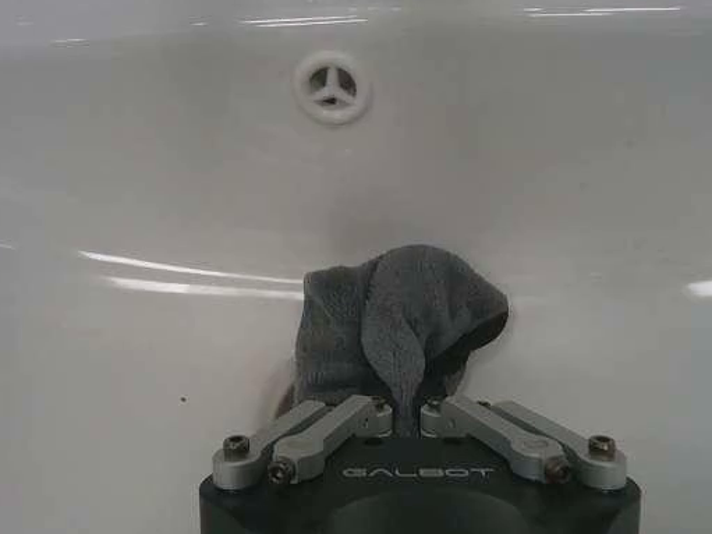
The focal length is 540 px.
Operator: Looking at this photo, what's the depth of the round drain seen at (330, 85)?
Robot: 20.2 centimetres.
Operator: Do you know how wide the round drain seen at (330, 85) is?
Robot: 2.6 centimetres.
Operator: Can you measure the round drain seen at (330, 85) to the dark grey towel seen at (393, 326)?
Robot: 9.2 centimetres.
